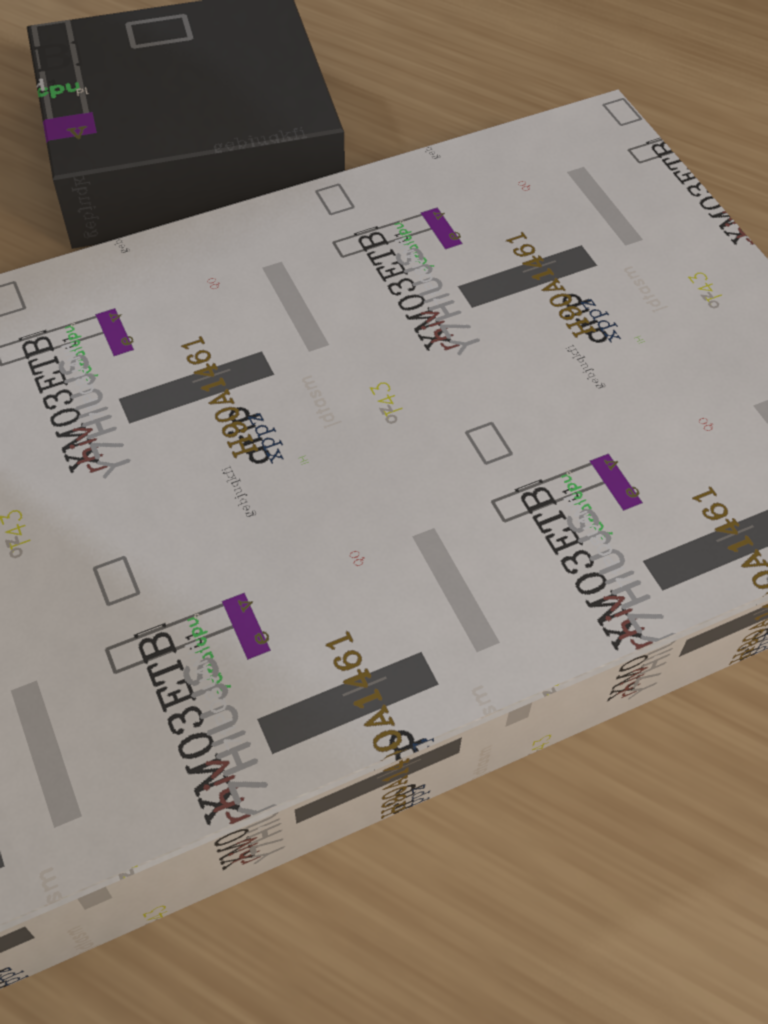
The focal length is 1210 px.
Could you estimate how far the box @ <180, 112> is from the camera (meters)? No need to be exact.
0.35 meters
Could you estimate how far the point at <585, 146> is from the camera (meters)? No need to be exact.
0.34 meters
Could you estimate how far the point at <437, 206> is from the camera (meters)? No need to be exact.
0.33 meters
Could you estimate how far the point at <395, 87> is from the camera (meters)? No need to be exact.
0.40 meters
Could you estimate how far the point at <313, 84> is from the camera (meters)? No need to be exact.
0.36 meters
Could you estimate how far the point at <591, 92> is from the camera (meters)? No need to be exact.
0.40 meters
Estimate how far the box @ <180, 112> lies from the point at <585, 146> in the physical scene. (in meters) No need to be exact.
0.12 meters
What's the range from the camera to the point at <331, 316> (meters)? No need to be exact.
0.30 meters
